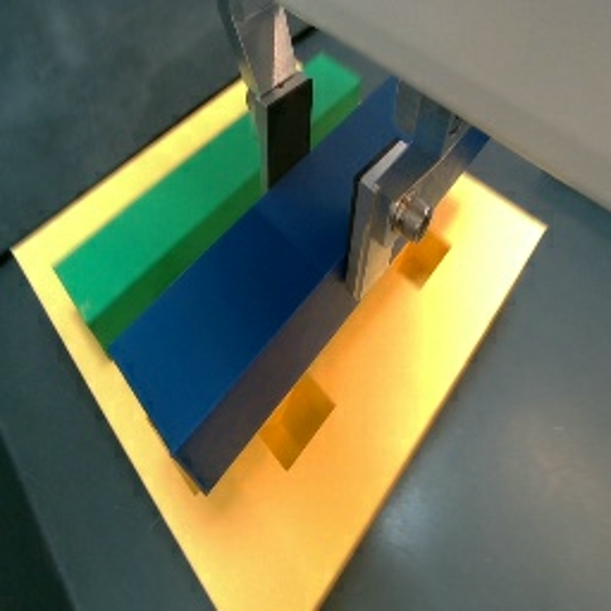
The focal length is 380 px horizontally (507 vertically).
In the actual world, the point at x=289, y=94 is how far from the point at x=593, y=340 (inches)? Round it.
10 inches
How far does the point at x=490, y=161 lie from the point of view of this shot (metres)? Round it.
0.33 metres
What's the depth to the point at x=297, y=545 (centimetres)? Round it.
15 centimetres
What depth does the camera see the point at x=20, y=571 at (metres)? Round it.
0.18 metres
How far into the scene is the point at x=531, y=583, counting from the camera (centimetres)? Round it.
19 centimetres
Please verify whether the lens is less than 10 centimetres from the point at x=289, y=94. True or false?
False
